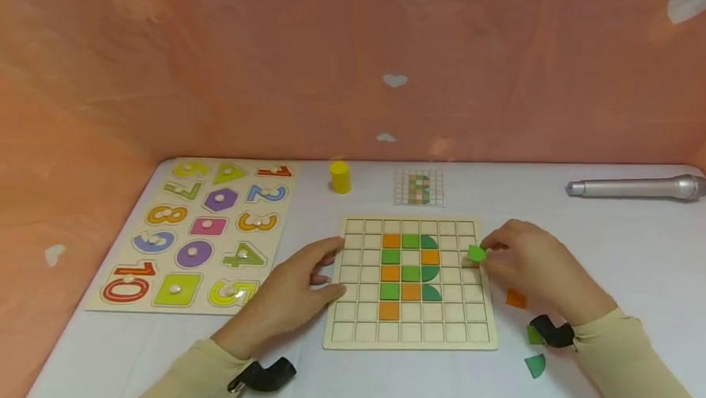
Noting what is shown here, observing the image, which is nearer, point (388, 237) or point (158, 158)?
point (388, 237)

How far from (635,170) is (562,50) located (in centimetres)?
35.8

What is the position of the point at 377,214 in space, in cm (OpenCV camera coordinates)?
(4.1, 2.7, 61.0)

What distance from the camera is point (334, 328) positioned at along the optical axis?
0.50m

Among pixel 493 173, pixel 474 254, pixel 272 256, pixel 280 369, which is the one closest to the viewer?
pixel 280 369

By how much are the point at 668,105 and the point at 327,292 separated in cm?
57.7

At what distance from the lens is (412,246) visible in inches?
22.18

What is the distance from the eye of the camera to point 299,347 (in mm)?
489

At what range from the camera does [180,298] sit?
1.758 ft

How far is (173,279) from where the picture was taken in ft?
1.81

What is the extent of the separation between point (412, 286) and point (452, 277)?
0.196ft

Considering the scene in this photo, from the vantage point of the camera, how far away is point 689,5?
1.164 ft

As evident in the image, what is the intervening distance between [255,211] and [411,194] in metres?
0.25

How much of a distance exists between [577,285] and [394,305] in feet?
0.77

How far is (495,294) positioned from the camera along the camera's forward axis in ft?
1.67

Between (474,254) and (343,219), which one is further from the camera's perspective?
(343,219)

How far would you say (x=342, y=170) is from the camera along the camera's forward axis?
0.61 metres

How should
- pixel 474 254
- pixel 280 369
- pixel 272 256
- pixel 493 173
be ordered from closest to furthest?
pixel 280 369 → pixel 474 254 → pixel 272 256 → pixel 493 173

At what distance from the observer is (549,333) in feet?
1.38

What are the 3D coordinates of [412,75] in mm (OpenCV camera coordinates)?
(76, -178, 473)

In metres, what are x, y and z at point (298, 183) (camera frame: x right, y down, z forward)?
(-0.089, -0.029, 0.655)

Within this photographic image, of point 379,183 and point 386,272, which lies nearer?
point 386,272

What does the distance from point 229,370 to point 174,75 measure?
1.302ft
